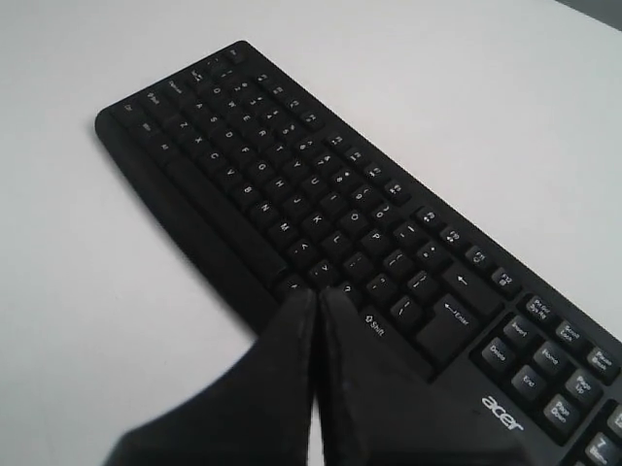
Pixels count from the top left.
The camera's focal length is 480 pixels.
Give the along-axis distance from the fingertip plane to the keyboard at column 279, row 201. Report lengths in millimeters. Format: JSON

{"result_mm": 191}

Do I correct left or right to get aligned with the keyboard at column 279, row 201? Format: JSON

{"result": "left"}

